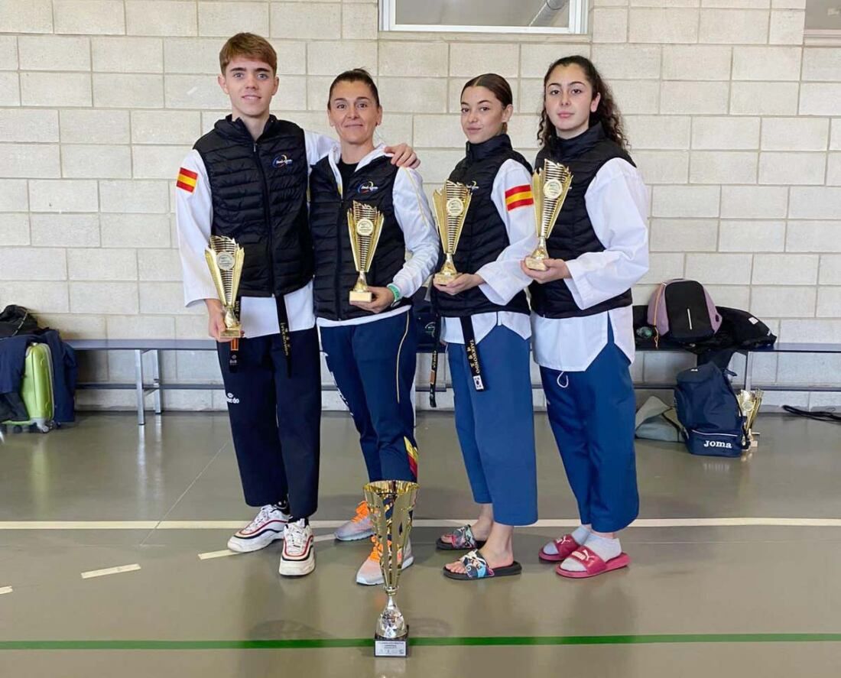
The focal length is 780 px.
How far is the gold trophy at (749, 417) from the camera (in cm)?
395.9
